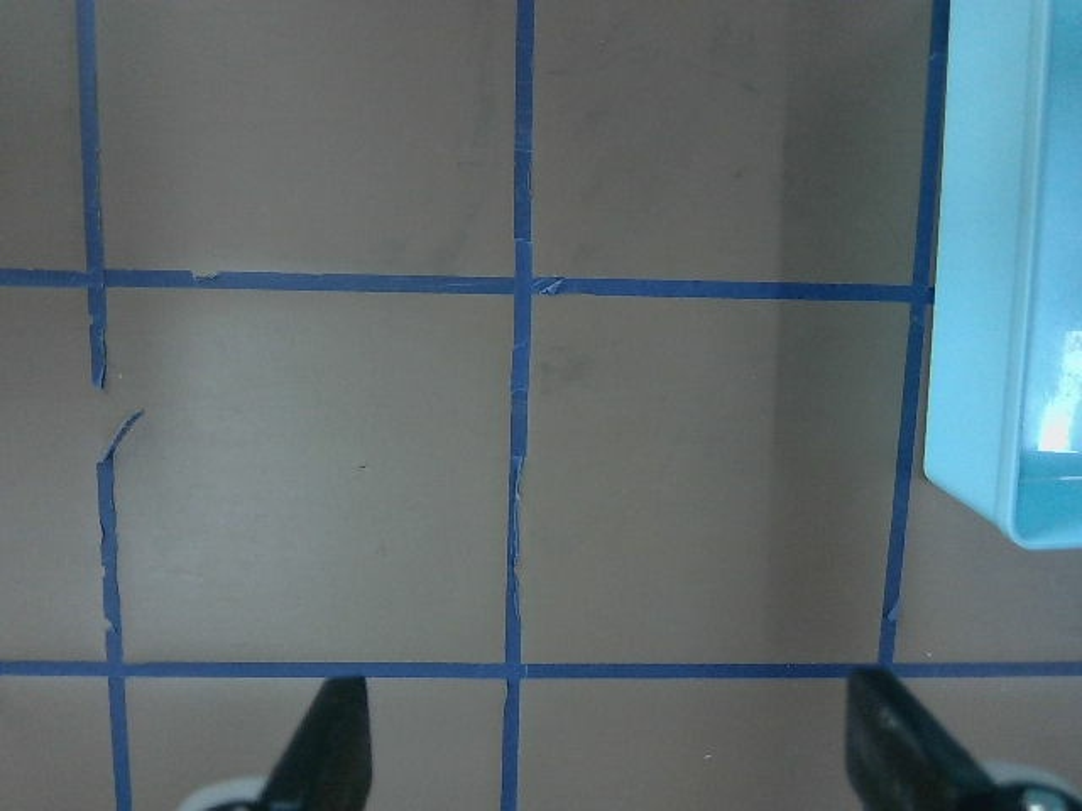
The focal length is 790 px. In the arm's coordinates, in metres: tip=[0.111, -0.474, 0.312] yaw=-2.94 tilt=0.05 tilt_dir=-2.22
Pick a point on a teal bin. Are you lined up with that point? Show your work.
Teal bin: pixel (1005, 389)
Where the gripper would land: (545, 461)
Offset right in the image ~ 0.232 m
Offset up in the image ~ 0.043 m
Image right, in the arm's axes = (cos(yaw), sin(yaw)) = (cos(-2.94), sin(-2.94)) = (-0.980, -0.200)
Image up, in the arm's axes = (-sin(yaw), cos(yaw)) = (0.200, -0.980)
Move = offset right * image right + offset up * image up = 0.232 * (-0.980, -0.200) + 0.043 * (0.200, -0.980) = (-0.219, -0.089) m
Goal = tip + move = (0.111, -0.474) + (-0.219, -0.089) = (-0.108, -0.563) m
Length of the move = sqrt((-0.219)**2 + (-0.089)**2) = 0.236 m
Lined up (within 0.02 m)? 0.236 >= 0.02, so no
